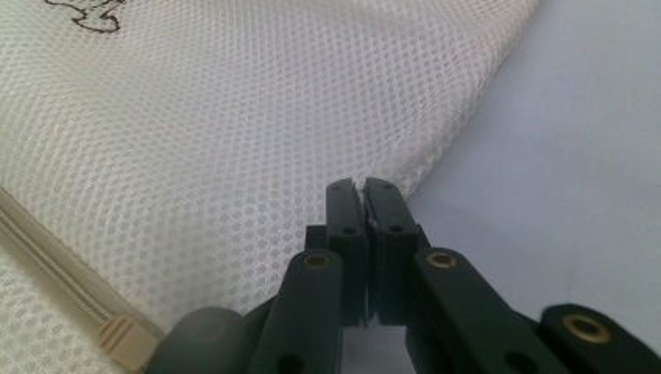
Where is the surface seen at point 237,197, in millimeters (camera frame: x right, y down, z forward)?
(-33, 4, 120)

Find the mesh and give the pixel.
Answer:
(234, 117)

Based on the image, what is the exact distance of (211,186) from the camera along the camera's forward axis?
12.4 cm

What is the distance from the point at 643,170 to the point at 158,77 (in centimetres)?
21.2

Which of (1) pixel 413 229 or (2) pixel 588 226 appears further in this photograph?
(2) pixel 588 226

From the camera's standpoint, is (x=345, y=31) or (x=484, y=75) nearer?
(x=484, y=75)

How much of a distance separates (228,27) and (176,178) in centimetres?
10.0

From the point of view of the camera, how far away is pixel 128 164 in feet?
0.43

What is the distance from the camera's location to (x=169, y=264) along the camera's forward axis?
0.336 feet

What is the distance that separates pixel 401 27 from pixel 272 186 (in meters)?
0.10

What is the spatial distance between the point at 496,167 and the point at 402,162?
44mm

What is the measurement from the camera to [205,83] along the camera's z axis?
0.17 meters

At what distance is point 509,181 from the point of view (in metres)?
0.13

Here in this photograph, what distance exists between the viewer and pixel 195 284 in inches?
3.93

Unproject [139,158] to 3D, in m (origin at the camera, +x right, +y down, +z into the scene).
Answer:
(-0.075, -0.011, 0.134)

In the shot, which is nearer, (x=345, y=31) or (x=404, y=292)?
(x=404, y=292)

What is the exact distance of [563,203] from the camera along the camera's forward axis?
0.394 feet

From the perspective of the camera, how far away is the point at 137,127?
5.81 inches
